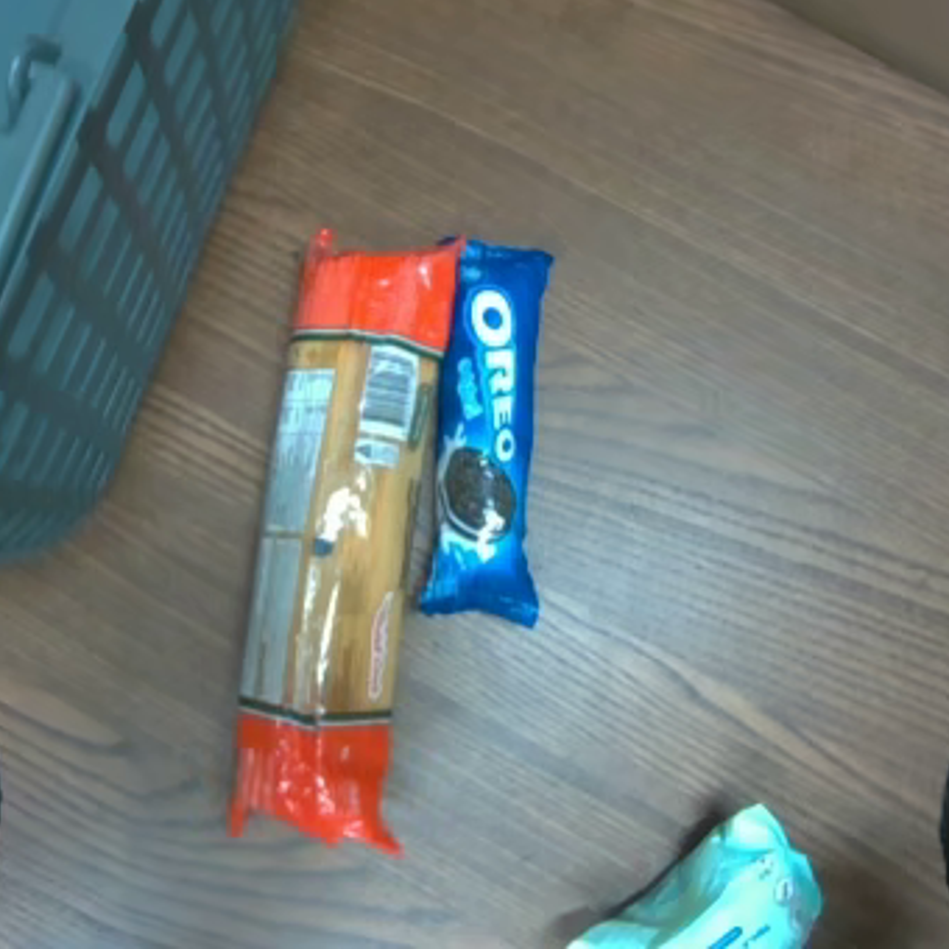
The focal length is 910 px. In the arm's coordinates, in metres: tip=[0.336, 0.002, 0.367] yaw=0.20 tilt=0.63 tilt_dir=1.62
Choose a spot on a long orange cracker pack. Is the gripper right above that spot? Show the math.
Long orange cracker pack: at (378, 297)
Where the gripper would land: (376, 640)
Error right in the image: about -0.003 m
Error up in the image: about 0.164 m
Image right, in the arm's axes = (cos(yaw), sin(yaw)) = (cos(0.20), sin(0.20)) = (0.980, 0.199)
Image up, in the arm's axes = (-sin(yaw), cos(yaw)) = (-0.199, 0.980)
Move = error right * image right + error up * image up = -0.003 * (0.980, 0.199) + 0.164 * (-0.199, 0.980) = (-0.036, 0.160) m
Target = tip + move = (0.336, 0.002) + (-0.036, 0.160) = (0.300, 0.162) m
Length of the move = sqrt((-0.036)^2 + 0.160^2) = 0.164 m
Lined up (within 0.02 m)? 0.164 >= 0.02, so no
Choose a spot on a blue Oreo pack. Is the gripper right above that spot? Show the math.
Blue Oreo pack: at (484, 581)
Where the gripper would land: (376, 640)
Error right in the image: about 0.052 m
Error up in the image: about 0.028 m
Image right, in the arm's axes = (cos(yaw), sin(yaw)) = (cos(0.20), sin(0.20)) = (0.980, 0.199)
Image up, in the arm's axes = (-sin(yaw), cos(yaw)) = (-0.199, 0.980)
Move = error right * image right + error up * image up = 0.052 * (0.980, 0.199) + 0.028 * (-0.199, 0.980) = (0.045, 0.038) m
Target = tip + move = (0.336, 0.002) + (0.045, 0.038) = (0.381, 0.040) m
Length of the move = sqrt(0.045^2 + 0.038^2) = 0.059 m
Lined up (within 0.02 m)? 0.059 >= 0.02, so no
